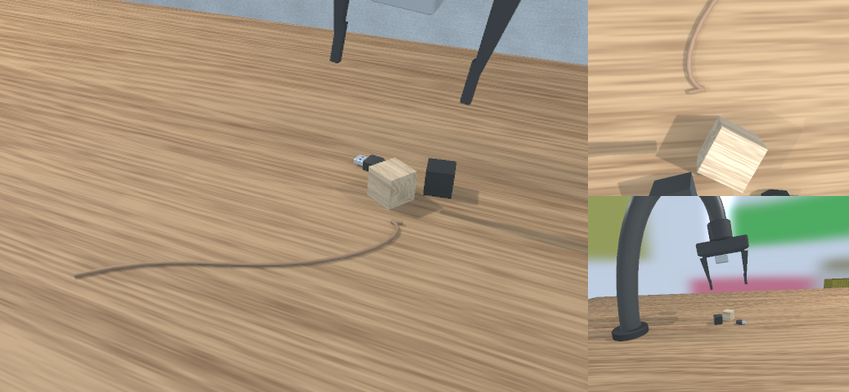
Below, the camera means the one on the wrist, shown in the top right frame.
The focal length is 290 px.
the cube at (730,155) depth - 0.17 m
the spot at (758,137) range from camera - 0.19 m
viewer distance to the spot at (655,89) - 0.19 m
the spot at (703,182) observed depth - 0.20 m
the spot at (655,190) depth from viewpoint - 0.18 m
est. distance the cube at (730,155) to the spot at (655,190) - 0.05 m
the spot at (757,68) camera depth - 0.19 m
